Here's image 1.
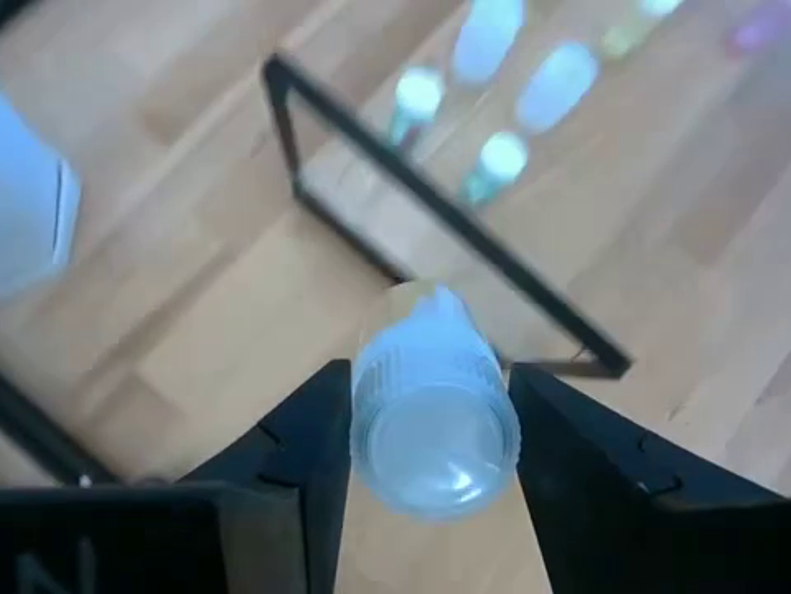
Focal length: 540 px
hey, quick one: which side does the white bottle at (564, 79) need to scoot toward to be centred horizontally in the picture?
left
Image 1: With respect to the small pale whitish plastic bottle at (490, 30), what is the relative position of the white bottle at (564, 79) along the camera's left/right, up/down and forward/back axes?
right: 4.5 cm, down: 3.1 cm and back: 0.1 cm
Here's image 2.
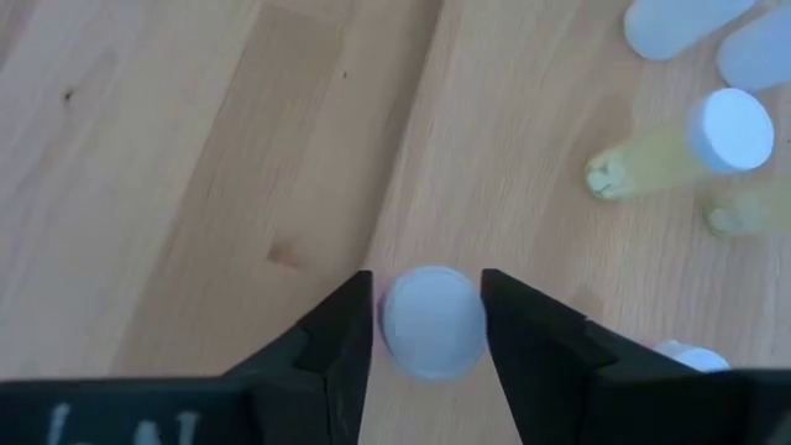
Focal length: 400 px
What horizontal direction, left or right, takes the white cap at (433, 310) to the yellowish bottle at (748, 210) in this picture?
right
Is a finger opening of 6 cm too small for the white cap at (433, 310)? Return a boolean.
false
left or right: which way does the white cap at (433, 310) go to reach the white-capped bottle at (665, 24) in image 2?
right
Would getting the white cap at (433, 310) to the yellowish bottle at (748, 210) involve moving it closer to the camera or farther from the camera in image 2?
farther
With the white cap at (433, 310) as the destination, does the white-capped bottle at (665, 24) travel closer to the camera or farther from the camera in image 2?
closer
